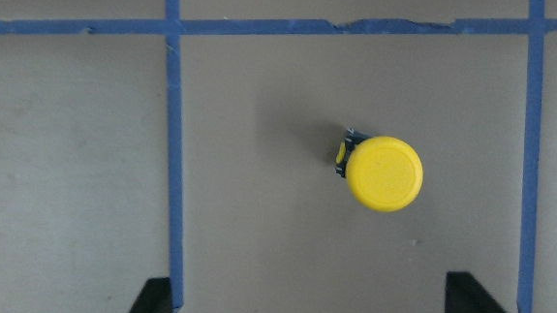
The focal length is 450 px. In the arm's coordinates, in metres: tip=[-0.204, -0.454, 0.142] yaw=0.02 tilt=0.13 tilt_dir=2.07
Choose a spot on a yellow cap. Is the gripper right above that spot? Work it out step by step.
Yellow cap: at (385, 168)
Going straight down, the gripper lands at: (303, 206)
Error right in the image ≈ 0.042 m
Error up in the image ≈ 0.034 m
Image right, in the arm's axes = (cos(yaw), sin(yaw)) = (cos(0.02), sin(0.02)) = (1.000, 0.020)
Image up, in the arm's axes = (-sin(yaw), cos(yaw)) = (-0.020, 1.000)
Move = error right · image right + error up · image up = 0.042 · (1.000, 0.020) + 0.034 · (-0.020, 1.000) = (0.041, 0.035) m
New position = tip + move = (-0.204, -0.454) + (0.041, 0.035) = (-0.163, -0.419) m
Distance to move = √(0.041² + 0.035²) = 0.054 m
Lined up (within 0.02 m)? 0.054 ≥ 0.02, so no
